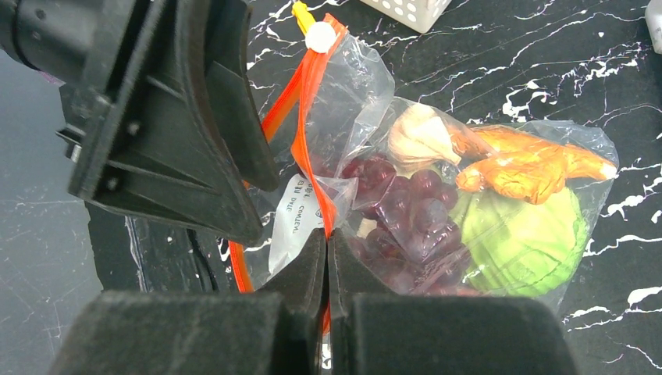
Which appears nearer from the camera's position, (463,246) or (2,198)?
(463,246)

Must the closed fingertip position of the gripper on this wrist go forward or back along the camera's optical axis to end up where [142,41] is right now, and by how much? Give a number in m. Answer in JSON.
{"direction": "back", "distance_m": 0.032}

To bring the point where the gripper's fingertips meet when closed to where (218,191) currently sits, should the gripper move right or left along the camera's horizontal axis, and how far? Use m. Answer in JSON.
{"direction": "left", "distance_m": 0.052}

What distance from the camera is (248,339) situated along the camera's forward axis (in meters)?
0.03

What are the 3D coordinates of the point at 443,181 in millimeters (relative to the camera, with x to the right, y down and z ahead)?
(73, -6, 220)

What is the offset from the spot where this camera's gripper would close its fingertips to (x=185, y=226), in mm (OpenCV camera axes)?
(-70, -2, 18)

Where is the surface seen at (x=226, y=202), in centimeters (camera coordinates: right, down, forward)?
(-5.1, 0.6, 16.5)

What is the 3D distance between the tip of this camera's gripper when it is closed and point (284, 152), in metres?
0.21

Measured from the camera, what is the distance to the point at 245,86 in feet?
0.56

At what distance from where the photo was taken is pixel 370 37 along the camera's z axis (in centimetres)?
35.1

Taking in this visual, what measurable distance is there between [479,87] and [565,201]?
6.20 inches

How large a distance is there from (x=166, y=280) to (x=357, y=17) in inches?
13.64

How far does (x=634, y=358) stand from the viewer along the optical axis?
0.26m

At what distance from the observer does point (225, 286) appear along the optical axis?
347mm

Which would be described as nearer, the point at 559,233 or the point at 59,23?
the point at 59,23

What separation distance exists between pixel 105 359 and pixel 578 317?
1.120ft

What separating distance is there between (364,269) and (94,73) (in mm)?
124

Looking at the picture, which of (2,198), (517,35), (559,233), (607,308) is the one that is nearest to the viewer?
(559,233)

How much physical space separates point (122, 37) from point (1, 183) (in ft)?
1.53

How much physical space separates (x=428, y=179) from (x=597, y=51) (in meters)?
0.23

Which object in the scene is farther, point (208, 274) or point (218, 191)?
point (208, 274)

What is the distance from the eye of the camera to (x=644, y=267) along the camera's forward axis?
0.27 meters

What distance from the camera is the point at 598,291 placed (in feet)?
0.90

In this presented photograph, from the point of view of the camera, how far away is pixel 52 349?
374 mm

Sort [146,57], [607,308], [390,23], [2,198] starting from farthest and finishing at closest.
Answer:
[2,198], [390,23], [607,308], [146,57]

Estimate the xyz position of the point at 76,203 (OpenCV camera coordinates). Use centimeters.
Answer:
(-30.2, 1.5, 39.7)

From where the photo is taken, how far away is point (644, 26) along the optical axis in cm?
29.7
